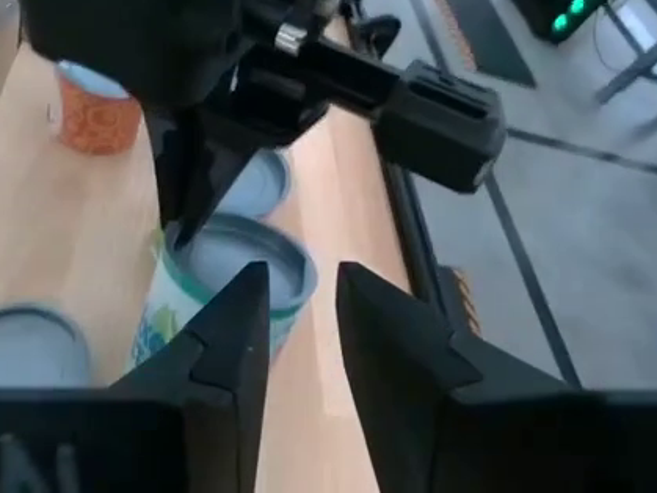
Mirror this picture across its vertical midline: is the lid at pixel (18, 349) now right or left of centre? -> right
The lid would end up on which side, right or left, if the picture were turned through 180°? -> right
